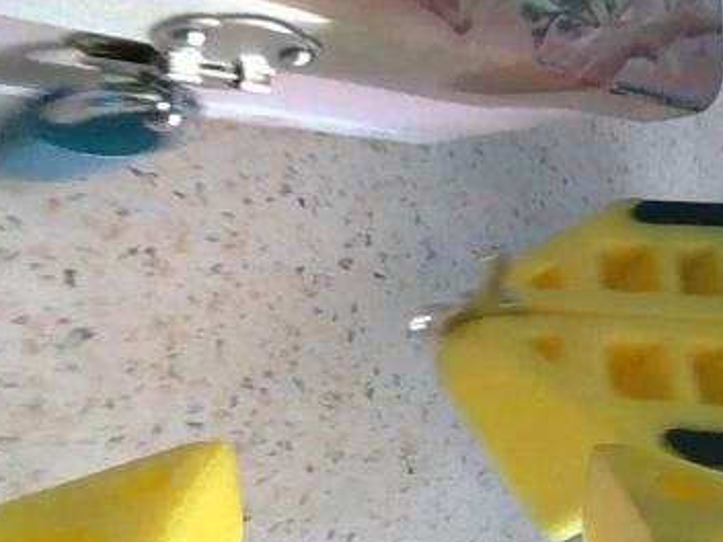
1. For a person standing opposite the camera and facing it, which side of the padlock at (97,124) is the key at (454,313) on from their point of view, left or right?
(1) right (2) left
2
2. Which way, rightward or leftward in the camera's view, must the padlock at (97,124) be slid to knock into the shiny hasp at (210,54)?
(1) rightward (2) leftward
1
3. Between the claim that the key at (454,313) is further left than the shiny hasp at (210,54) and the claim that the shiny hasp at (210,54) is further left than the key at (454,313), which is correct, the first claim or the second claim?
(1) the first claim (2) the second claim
2
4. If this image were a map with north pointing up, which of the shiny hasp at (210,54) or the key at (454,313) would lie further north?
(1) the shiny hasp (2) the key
1
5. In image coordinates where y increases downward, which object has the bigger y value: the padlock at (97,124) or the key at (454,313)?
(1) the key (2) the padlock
1
